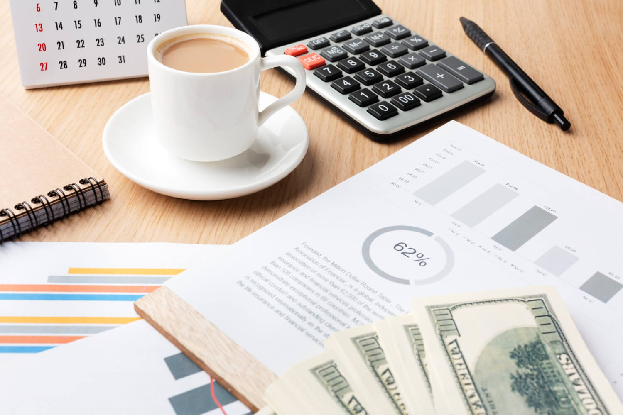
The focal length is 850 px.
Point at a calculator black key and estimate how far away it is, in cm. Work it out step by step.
Location: (440, 78)
Edge pixels: (420, 68), (460, 88)
Apparent size = √((460 - 420)² + (88 - 68)²) = 45 px
Physical size ≈ 3.3 cm
Distance from the camera = focal length × physical size / apparent size = 850 × 3.3 / 45 = 62.3 cm
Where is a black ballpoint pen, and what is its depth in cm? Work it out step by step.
Location: (518, 78)
Edge pixels: (462, 17), (565, 130)
Apparent size = √((565 - 462)² + (130 - 17)²) = 153 px
Physical size ≈ 11.6 cm
Distance from the camera = focal length × physical size / apparent size = 850 × 11.6 / 153 = 64.4 cm
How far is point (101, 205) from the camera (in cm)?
53.6
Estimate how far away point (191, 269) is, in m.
0.491
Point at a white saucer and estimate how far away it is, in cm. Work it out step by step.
Location: (203, 176)
Edge pixels: (104, 152), (302, 157)
Apparent size = √((302 - 104)² + (157 - 152)²) = 198 px
Physical size ≈ 12.8 cm
Distance from the camera = focal length × physical size / apparent size = 850 × 12.8 / 198 = 54.9 cm
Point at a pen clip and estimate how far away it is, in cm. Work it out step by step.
Location: (528, 103)
Edge pixels: (510, 84), (550, 122)
Apparent size = √((550 - 510)² + (122 - 84)²) = 55 px
Physical size ≈ 4.1 cm
Distance from the camera = focal length × physical size / apparent size = 850 × 4.1 / 55 = 63.4 cm
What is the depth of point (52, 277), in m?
0.490
